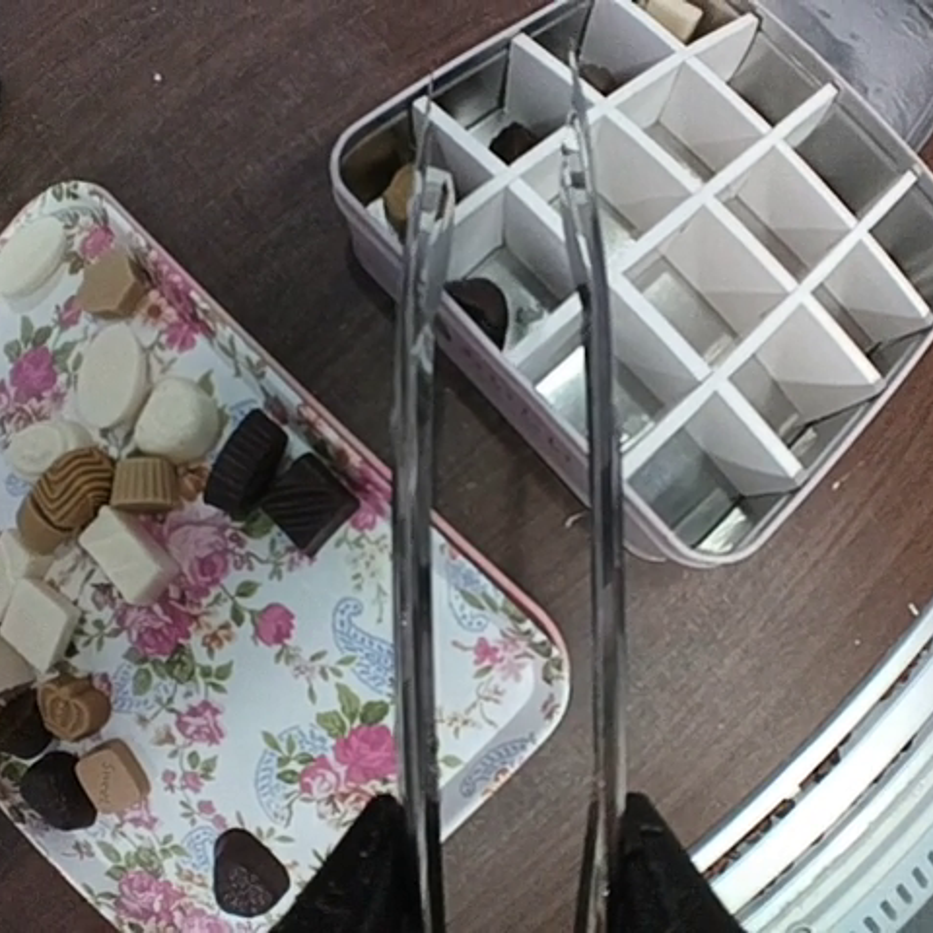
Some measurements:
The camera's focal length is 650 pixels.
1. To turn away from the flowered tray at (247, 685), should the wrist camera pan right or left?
right
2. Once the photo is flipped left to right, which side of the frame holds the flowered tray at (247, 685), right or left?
right
